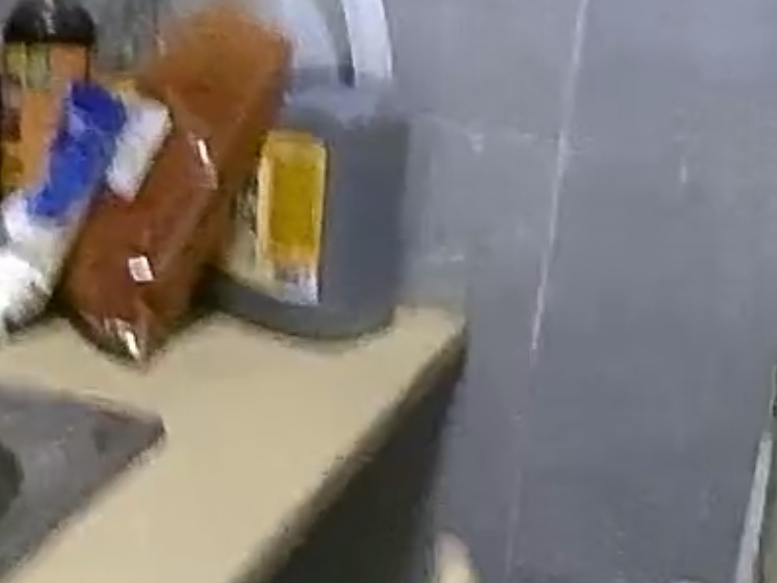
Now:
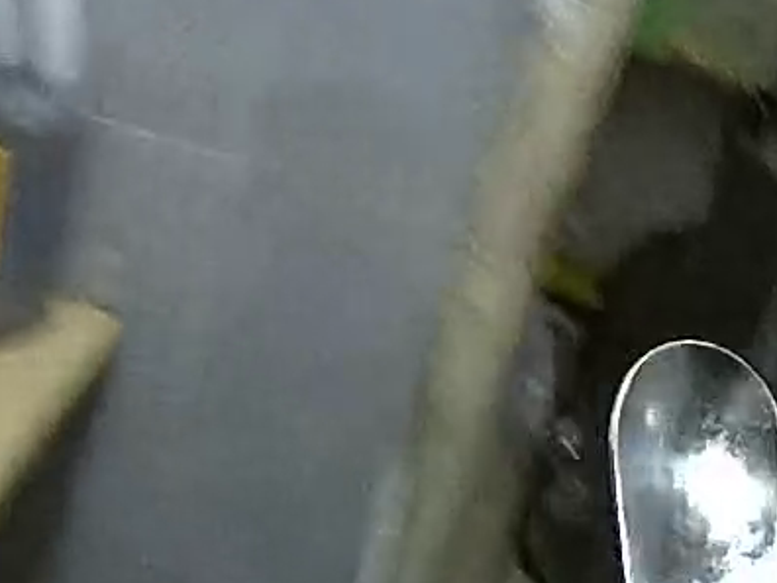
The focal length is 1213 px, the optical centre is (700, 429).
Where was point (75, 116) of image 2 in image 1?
[394, 113]
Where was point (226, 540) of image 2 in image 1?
[588, 536]
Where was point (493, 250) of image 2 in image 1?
out of view
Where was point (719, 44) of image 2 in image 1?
out of view
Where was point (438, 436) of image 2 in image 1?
out of view
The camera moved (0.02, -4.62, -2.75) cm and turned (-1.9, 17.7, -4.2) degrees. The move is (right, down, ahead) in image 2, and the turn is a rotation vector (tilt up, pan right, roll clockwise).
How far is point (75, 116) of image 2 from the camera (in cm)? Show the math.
In image 1: (394, 113)
Lens distortion: too large to triangulate
Depth by eye ≈ 60.3 cm
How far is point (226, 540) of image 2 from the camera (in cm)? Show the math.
In image 1: (588, 536)
Lens distortion: too large to triangulate
Depth by eye ≈ 79.3 cm
